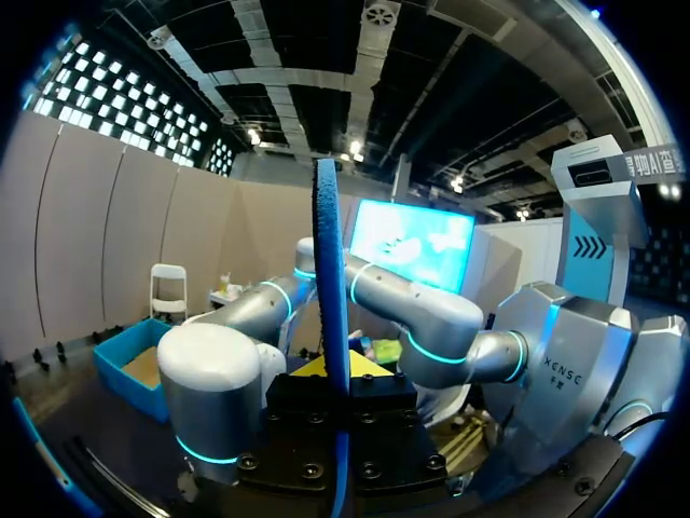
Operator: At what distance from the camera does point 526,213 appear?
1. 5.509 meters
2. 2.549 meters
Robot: 1.
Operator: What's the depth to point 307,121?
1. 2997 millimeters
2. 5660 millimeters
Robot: 2.
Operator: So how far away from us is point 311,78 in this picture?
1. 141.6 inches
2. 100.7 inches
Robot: 1.
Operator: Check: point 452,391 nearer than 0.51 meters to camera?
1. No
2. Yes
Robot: 1.
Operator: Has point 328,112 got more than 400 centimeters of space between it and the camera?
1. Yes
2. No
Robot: 1.
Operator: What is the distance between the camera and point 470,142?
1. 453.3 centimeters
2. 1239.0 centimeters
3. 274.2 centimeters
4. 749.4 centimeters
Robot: 1.
